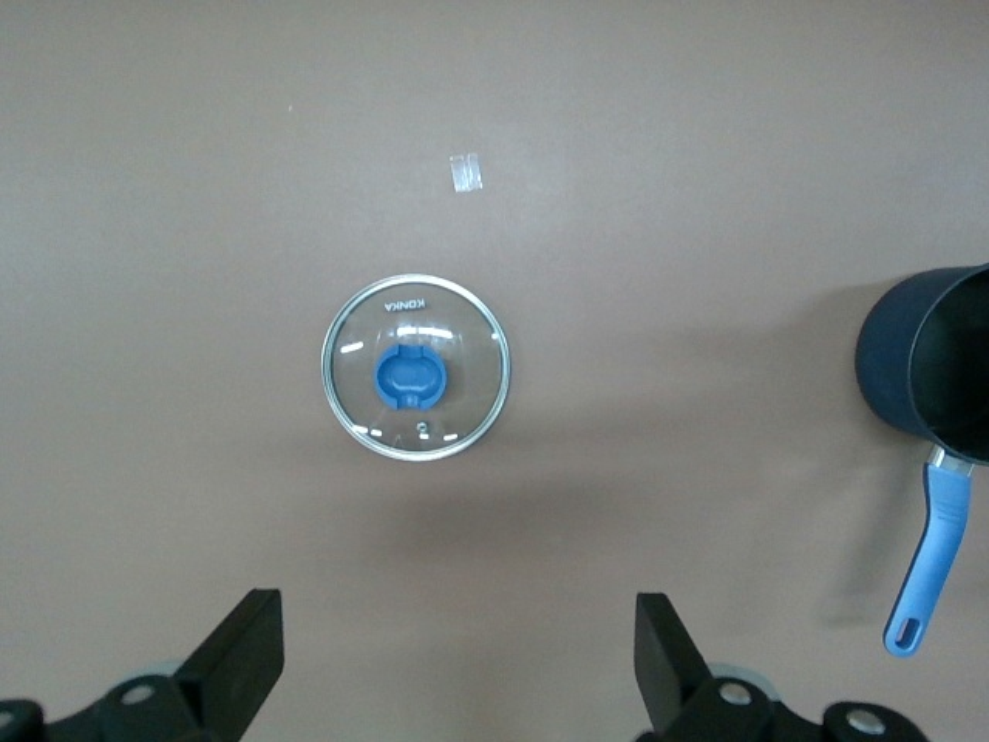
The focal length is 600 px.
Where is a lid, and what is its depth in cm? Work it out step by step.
Position in the image: (414, 367)
Opposite edges: (323, 367), (509, 367)
Apparent size = 509 - 323 = 186 px
Real size: about 17.0 cm
Depth = focal length * real size / apparent size = 600 * 17.0 / 186 = 54.8 cm
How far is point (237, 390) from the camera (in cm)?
55.5
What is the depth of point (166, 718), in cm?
9.7
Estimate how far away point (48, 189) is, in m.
0.526
